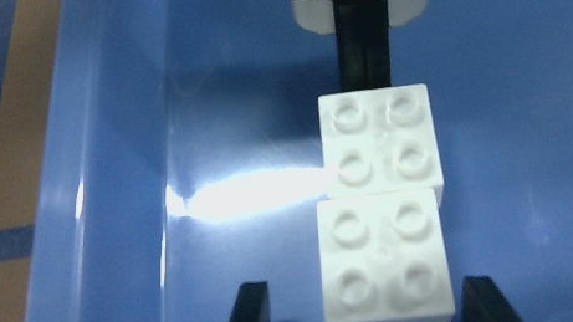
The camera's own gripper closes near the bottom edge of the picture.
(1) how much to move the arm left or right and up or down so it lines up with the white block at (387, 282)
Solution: Needs 0.1 inches to the right and 0.6 inches up to point at the white block at (387, 282).
